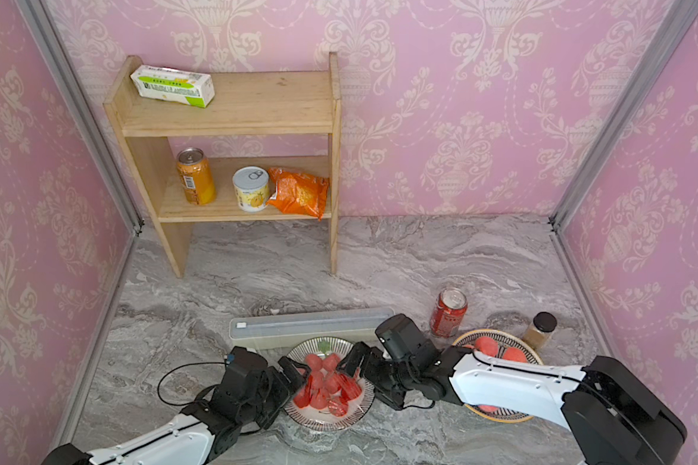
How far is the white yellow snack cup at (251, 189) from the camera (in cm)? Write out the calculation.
Actual size ≈ 10.3 cm
Endpoints: (251, 165), (251, 213)
Apparent size = 213 - 165 = 48 px
Focal length ≈ 440 px
Distance from the camera = focal length · actual size / apparent size = 440 · 10.3 / 48 = 94.4 cm
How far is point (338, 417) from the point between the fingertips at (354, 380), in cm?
7.8
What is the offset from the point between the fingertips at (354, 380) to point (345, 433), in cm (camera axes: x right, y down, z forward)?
-2.1, 9.5, -2.9
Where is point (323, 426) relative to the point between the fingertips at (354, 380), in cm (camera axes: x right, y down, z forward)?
-6.2, 7.5, -4.6
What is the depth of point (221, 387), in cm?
69.1
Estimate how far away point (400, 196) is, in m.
1.21
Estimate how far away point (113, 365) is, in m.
0.96
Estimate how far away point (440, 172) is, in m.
1.14
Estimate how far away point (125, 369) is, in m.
0.96
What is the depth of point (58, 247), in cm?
93.2
